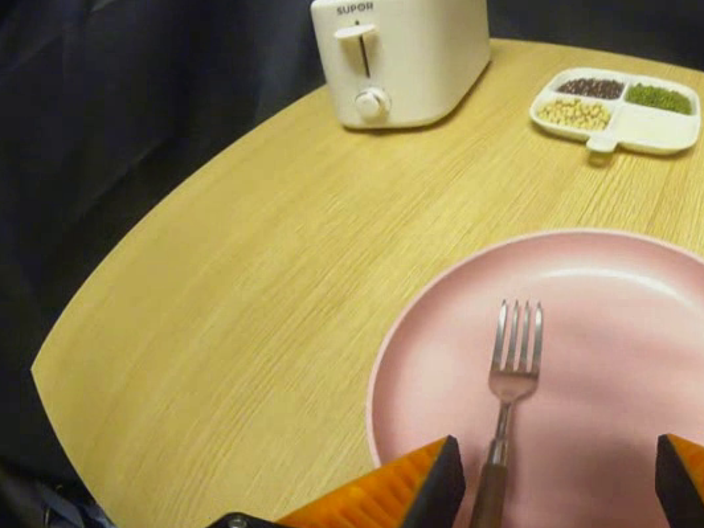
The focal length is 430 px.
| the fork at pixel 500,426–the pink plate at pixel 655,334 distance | 4.0 inches |
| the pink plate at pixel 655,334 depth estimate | 7.2 inches |
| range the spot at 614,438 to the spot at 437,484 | 4.1 inches |
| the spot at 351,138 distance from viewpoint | 17.4 inches |
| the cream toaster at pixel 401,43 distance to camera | 13.2 inches |
